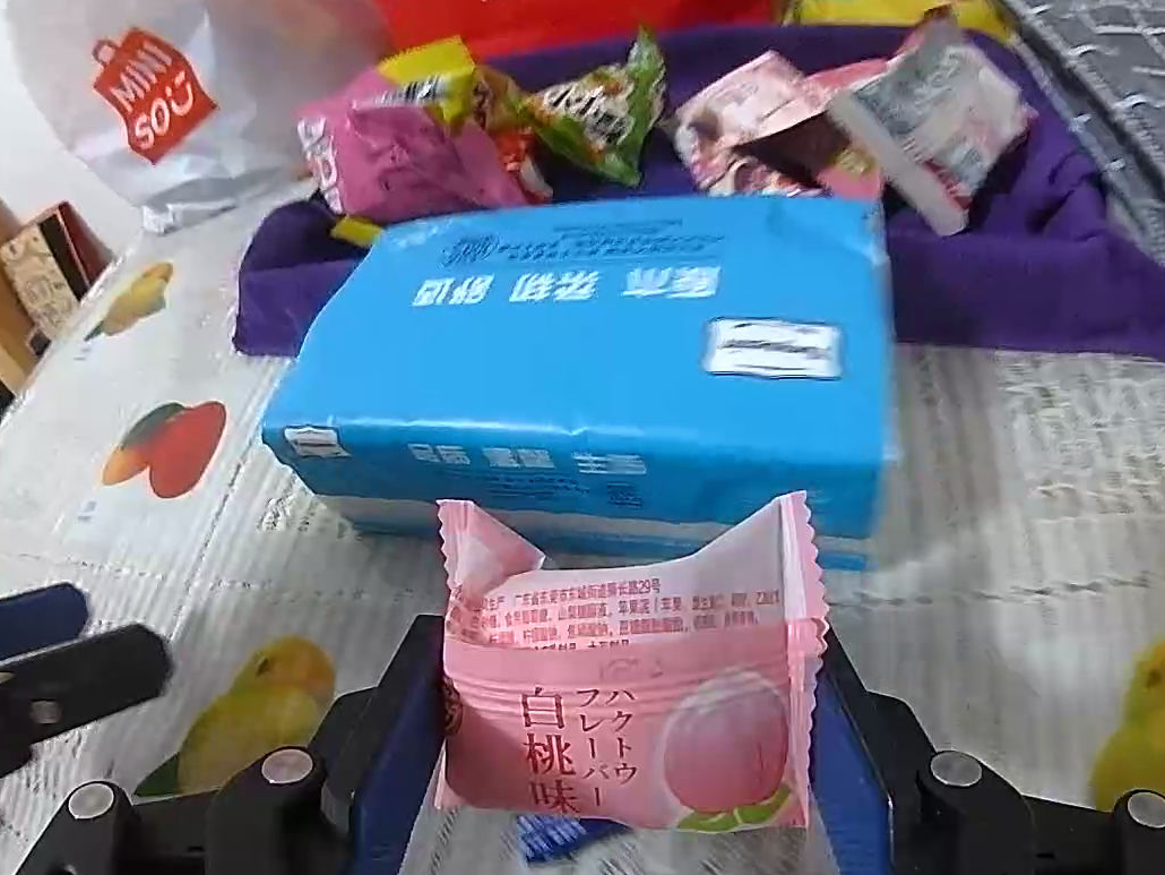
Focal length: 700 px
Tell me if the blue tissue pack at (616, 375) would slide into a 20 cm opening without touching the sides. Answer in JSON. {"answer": true}
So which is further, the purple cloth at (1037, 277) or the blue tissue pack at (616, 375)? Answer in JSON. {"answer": "purple cloth"}
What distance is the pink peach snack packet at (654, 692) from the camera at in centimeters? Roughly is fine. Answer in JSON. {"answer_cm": 9}
